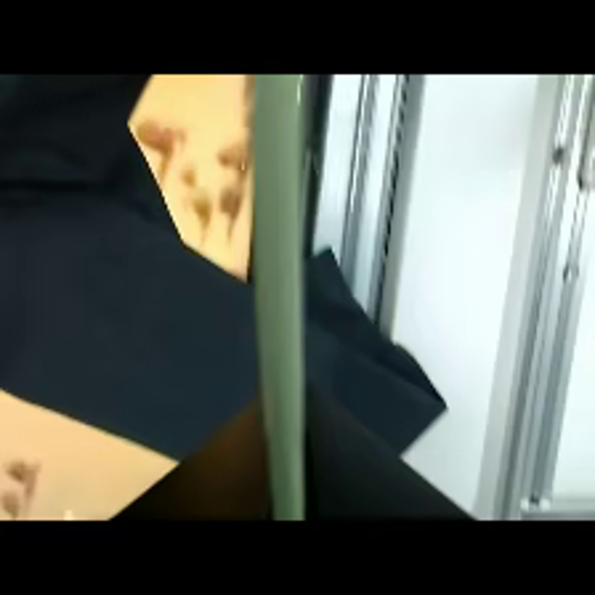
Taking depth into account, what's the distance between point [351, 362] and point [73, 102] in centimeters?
16.5
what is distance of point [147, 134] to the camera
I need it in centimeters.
26.8
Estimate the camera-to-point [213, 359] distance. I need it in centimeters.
28.8
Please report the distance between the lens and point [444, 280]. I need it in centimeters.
31.8
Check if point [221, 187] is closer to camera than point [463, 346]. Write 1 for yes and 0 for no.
1
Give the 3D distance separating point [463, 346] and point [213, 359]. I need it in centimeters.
13.0
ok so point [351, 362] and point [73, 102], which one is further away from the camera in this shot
point [351, 362]
